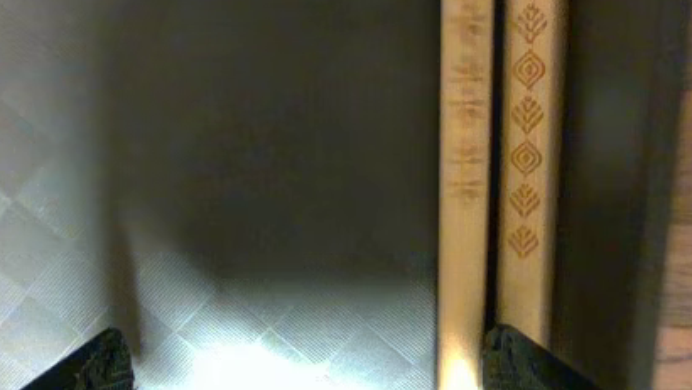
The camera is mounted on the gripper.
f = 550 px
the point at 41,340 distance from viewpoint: 99 millimeters
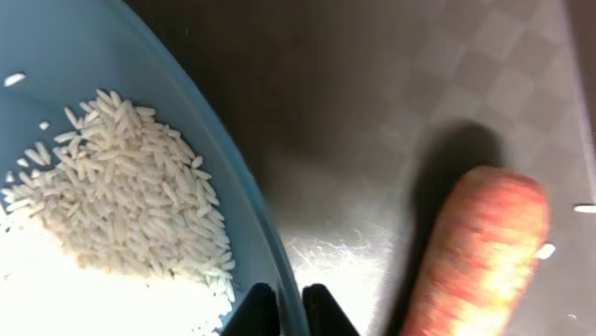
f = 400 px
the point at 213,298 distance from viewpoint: 121 millimeters
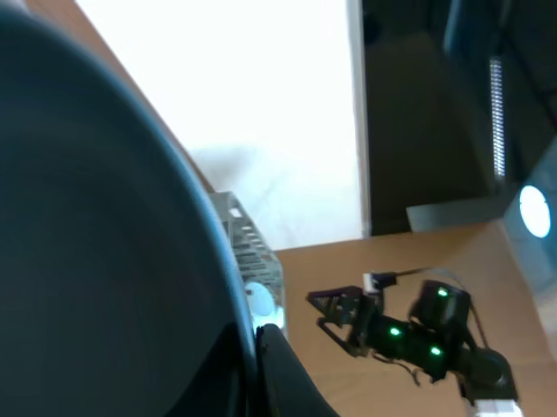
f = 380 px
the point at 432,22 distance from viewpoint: 1483 millimeters
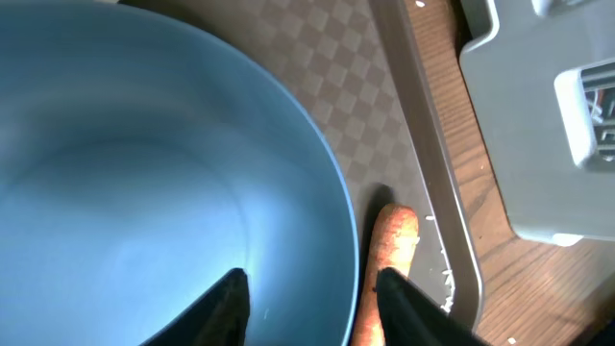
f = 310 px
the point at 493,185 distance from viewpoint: 249 millimeters
